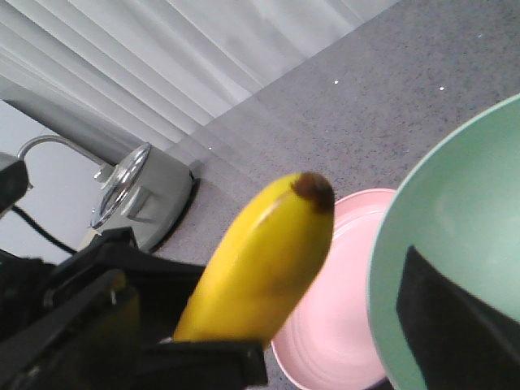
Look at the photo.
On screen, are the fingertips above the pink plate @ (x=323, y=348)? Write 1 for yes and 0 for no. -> 1
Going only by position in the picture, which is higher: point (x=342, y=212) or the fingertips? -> point (x=342, y=212)
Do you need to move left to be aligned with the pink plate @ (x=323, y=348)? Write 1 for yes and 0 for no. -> 0
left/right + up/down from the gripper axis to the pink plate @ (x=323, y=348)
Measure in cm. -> right 5.8; down 20.5
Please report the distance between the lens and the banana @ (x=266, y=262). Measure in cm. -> 12.1
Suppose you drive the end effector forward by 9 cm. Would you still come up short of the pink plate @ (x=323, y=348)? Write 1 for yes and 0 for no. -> 1
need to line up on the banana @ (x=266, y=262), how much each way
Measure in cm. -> left 0.0; up 0.7
